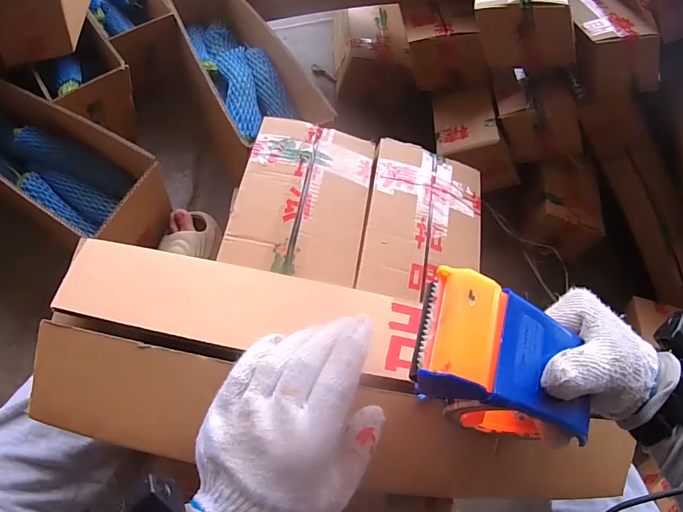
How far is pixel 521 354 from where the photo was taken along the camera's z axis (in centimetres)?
22.1

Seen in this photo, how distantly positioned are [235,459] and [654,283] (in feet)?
3.185

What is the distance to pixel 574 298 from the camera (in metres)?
0.269

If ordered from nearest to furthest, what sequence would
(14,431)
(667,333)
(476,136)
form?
(667,333)
(14,431)
(476,136)

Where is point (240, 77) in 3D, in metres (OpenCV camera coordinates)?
(-0.182, -0.342, 0.787)

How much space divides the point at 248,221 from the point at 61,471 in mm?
353

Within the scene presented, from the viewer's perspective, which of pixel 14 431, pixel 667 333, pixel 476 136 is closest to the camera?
pixel 667 333

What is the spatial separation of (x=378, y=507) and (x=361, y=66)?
85.3cm

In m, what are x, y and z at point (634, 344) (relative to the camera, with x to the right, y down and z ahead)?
(0.192, 0.051, 0.242)

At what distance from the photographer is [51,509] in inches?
13.13

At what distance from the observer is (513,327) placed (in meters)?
0.224

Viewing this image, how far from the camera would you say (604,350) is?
0.759ft

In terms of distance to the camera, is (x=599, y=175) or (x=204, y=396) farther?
(x=599, y=175)

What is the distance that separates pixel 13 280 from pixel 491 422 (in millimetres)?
796

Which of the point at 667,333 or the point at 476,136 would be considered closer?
the point at 667,333

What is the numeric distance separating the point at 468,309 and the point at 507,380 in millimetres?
43

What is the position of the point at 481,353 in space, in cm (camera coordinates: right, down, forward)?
(6.9, 4.6, 20.9)

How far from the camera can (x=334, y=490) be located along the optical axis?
238 millimetres

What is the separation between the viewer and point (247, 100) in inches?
30.06

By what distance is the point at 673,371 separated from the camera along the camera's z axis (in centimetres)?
24.3

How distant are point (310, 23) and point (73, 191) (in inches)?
31.39

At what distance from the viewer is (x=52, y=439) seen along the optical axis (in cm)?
37.1

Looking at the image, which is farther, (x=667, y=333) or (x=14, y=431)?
(x=14, y=431)
